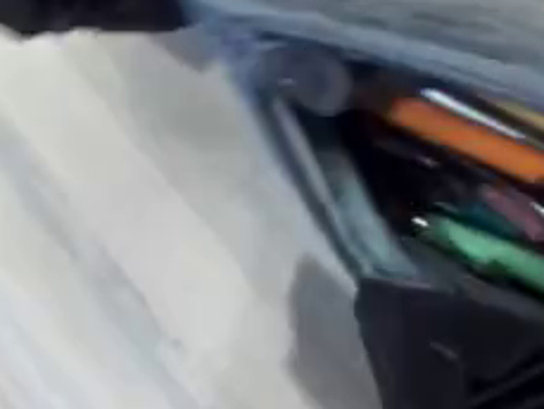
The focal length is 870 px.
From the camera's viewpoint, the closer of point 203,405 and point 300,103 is point 300,103.
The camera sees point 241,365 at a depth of 35.8cm.
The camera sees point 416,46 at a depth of 22.5cm.
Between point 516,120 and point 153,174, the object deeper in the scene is point 153,174.
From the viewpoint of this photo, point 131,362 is 38.3cm away.
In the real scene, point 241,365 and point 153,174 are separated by 9.0cm, point to point.
